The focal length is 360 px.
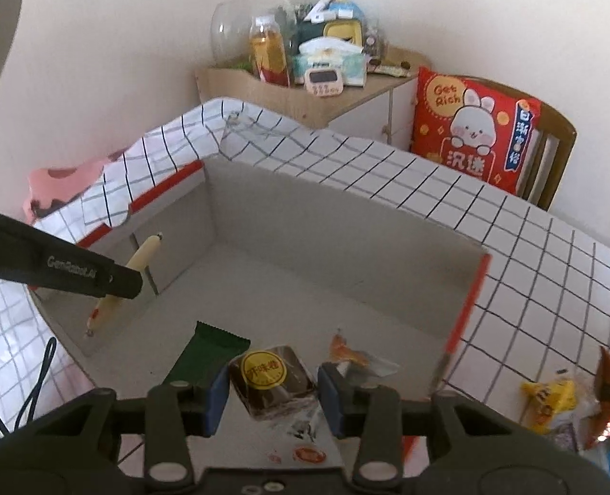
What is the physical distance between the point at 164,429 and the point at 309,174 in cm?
45.6

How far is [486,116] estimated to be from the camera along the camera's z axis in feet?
2.635

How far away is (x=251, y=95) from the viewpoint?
64.6cm

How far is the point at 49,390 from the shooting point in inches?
9.64

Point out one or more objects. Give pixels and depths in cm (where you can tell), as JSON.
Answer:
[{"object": "orange-and-white packet", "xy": [353, 360], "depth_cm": 21.6}, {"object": "wooden cabinet", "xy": [330, 99]}, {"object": "checked tabletop", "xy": [521, 248], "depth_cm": 37.0}, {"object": "dark green wrapper", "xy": [205, 352], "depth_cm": 27.5}, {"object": "red rabbit cushion", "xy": [473, 118], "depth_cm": 82.2}]

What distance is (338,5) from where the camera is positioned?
855mm

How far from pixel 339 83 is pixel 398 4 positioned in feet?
1.663

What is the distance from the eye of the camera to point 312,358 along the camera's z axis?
0.278 m

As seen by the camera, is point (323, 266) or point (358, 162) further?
point (358, 162)

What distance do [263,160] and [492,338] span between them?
0.404 m

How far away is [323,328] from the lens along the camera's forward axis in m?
0.299

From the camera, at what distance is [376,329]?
29.6 cm

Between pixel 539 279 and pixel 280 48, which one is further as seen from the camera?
pixel 280 48

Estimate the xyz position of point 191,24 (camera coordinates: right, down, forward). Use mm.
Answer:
(-234, -502, 645)

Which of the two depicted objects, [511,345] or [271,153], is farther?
[271,153]

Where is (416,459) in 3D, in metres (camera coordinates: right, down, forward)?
(0.080, 0.142, 0.204)

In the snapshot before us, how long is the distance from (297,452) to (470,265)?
168 millimetres

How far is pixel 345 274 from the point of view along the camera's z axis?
311 millimetres
